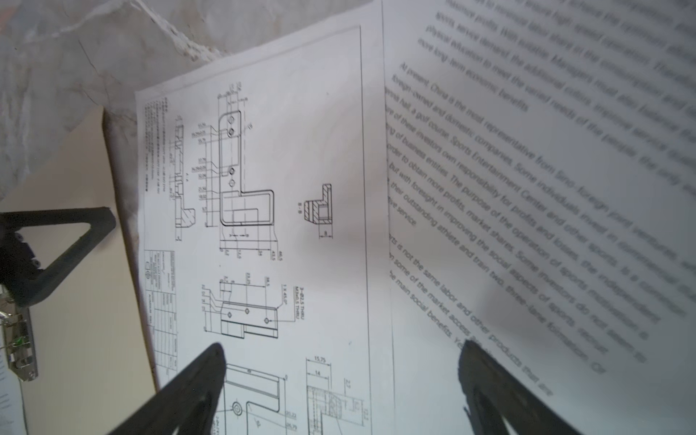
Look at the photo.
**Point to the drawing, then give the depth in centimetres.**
[263, 207], 15.3 centimeters

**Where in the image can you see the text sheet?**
[526, 150]

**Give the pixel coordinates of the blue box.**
I don't see the blue box anywhere in the frame.

